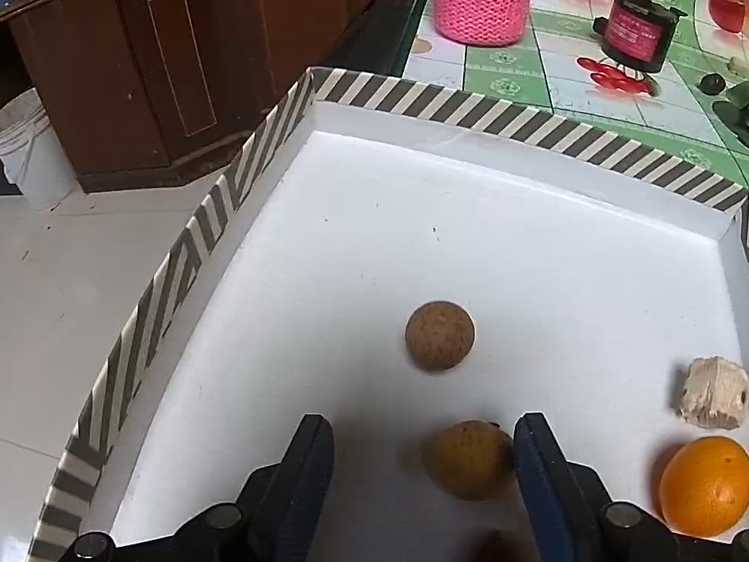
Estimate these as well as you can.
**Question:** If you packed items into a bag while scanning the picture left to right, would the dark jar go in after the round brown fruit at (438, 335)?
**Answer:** yes

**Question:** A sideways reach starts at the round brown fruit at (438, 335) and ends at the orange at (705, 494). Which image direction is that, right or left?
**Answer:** right

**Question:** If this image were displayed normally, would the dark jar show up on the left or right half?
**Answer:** right

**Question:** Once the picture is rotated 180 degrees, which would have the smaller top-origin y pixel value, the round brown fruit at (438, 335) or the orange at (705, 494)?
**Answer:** the orange

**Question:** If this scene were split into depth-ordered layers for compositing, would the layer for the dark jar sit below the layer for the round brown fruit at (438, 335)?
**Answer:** yes

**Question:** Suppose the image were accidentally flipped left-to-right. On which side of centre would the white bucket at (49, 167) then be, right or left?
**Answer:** right

